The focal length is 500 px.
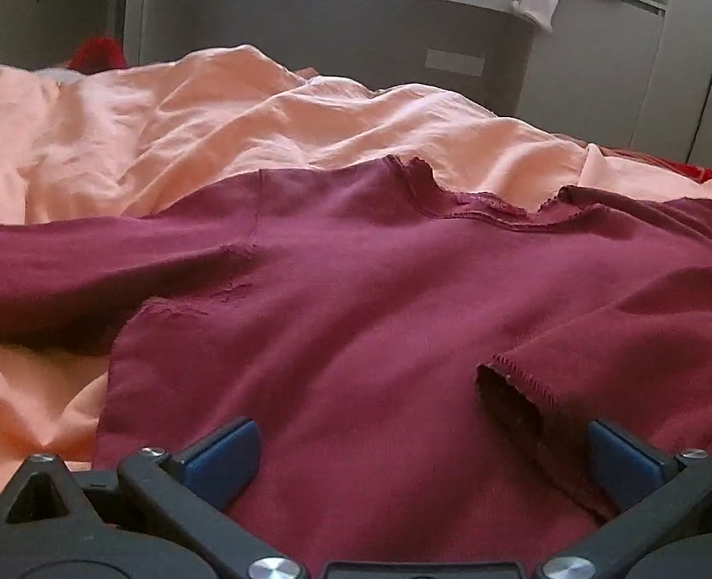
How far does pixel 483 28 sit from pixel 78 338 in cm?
224.2

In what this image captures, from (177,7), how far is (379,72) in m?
0.954

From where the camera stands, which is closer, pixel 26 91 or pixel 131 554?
pixel 131 554

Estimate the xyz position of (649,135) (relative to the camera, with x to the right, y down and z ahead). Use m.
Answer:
(1.119, -0.619, 1.674)

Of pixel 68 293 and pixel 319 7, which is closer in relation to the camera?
pixel 68 293

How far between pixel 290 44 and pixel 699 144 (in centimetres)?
181.8

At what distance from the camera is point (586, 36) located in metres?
1.506

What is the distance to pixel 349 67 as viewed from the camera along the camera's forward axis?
84.90 inches

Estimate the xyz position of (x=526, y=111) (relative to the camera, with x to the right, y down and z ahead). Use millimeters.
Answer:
(598, -653, 1686)

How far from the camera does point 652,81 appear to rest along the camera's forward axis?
155.5cm

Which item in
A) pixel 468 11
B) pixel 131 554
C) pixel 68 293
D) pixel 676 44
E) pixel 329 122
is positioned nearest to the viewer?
pixel 131 554

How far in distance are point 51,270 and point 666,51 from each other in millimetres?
2017

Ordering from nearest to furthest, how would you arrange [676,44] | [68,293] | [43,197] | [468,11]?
[68,293] → [43,197] → [676,44] → [468,11]

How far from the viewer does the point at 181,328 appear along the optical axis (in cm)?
18.7

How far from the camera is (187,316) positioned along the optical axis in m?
0.193

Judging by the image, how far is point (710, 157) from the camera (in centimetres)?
167.3

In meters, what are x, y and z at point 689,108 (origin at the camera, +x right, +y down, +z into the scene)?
(1.279, -0.737, 1.586)

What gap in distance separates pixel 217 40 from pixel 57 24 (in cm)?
77.2

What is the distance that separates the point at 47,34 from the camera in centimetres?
161.6

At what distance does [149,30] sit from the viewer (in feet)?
5.310

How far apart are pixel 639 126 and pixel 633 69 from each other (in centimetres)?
23.4

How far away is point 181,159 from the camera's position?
0.414m

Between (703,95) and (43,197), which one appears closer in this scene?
(43,197)
